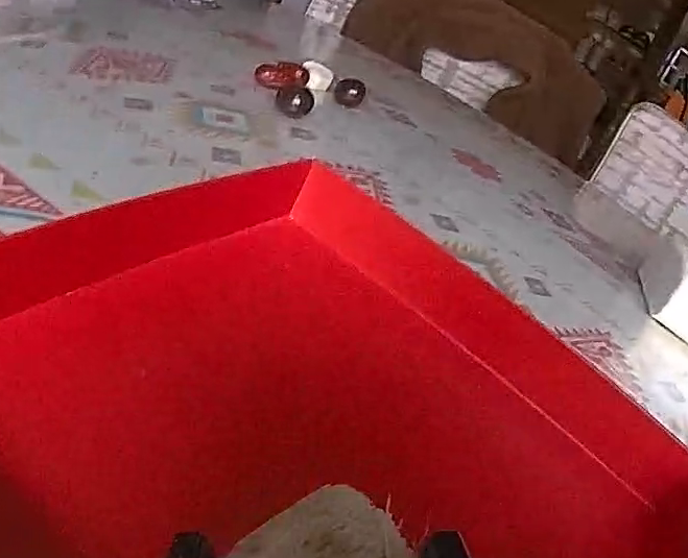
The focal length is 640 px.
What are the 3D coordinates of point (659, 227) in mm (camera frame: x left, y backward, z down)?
(-481, -903, -92)

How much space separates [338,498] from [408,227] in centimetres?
18.1

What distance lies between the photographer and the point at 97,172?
287 millimetres

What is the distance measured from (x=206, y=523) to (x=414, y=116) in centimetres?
48.8

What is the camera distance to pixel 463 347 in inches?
11.08

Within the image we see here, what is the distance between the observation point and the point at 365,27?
933 millimetres

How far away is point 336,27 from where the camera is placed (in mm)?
956

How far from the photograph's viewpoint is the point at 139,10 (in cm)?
54.7

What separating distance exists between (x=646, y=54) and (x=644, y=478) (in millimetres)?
3144

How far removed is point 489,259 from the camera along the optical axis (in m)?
0.391

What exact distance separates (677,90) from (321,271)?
266.9cm

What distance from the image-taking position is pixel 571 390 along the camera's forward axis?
26.5 cm

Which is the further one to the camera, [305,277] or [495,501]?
[305,277]

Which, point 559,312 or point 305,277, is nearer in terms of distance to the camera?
point 305,277

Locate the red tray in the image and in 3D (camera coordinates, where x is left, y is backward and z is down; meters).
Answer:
[218, 347], at (0.043, -0.219, 0.023)

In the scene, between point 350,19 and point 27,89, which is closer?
point 27,89

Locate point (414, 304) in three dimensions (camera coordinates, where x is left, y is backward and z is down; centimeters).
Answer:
(-3.2, -28.7, 1.1)

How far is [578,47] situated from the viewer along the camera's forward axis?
322.4cm
